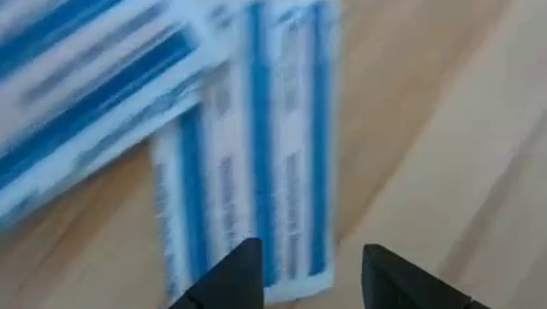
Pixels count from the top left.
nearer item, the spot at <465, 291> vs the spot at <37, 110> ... spot at <37, 110>
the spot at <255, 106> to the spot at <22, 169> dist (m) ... 0.059
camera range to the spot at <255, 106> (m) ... 0.122
